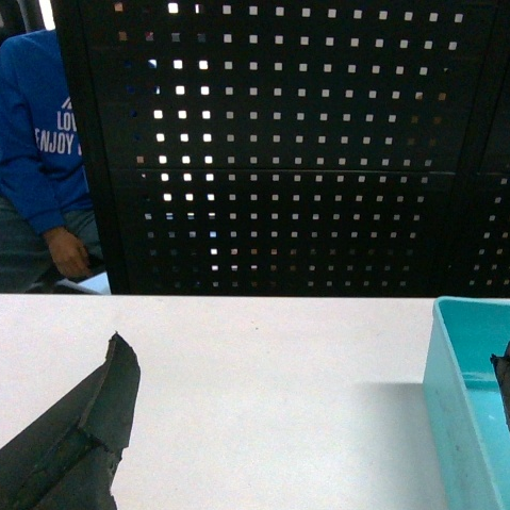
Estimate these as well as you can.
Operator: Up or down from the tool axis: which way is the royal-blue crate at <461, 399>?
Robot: down
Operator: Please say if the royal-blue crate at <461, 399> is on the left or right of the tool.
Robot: right
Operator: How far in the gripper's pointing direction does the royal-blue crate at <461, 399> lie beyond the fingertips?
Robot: about 13.0 centimetres
